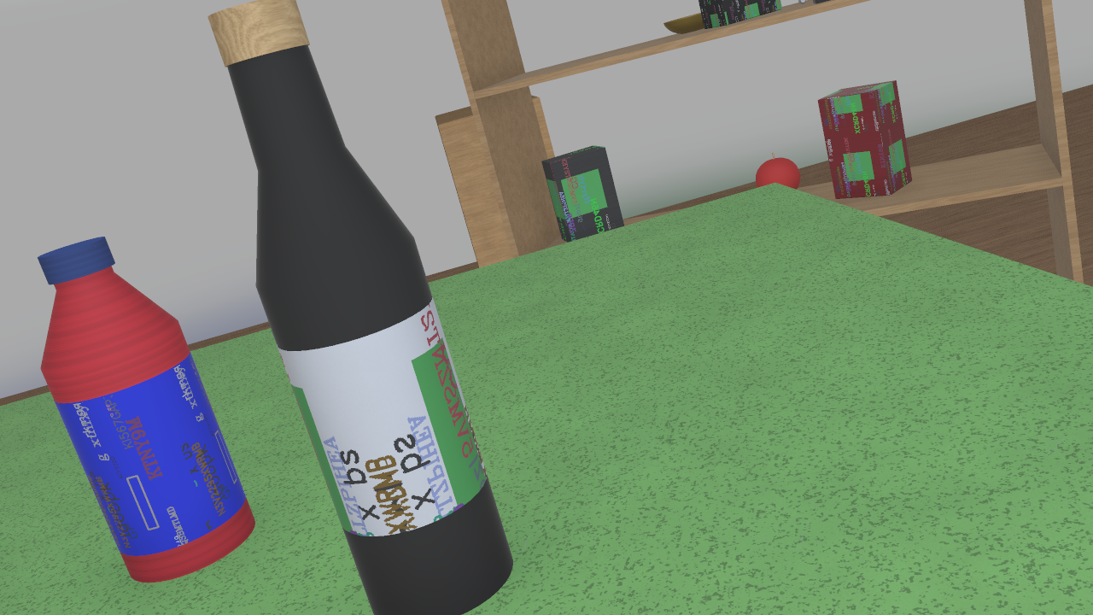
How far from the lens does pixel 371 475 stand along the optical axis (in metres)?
0.348

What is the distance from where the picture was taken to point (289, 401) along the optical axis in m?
0.681

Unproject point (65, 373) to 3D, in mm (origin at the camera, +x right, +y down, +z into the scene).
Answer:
(-215, 30, 433)

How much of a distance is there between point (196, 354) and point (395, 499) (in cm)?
60.7

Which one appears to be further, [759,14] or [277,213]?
[759,14]

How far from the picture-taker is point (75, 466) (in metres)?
0.667

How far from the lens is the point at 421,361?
348 millimetres

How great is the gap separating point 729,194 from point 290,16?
436.9cm

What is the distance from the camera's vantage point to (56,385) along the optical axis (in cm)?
43.8

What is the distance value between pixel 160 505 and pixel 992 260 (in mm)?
482

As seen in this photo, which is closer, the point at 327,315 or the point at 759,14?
the point at 327,315

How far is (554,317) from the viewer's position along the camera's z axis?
708 mm

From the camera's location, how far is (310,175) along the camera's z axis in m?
0.331

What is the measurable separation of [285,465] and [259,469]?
0.018 m

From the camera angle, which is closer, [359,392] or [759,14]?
[359,392]

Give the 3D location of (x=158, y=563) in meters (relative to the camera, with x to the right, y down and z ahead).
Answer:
(-0.184, 0.121, 0.458)

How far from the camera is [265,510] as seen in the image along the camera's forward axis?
510mm
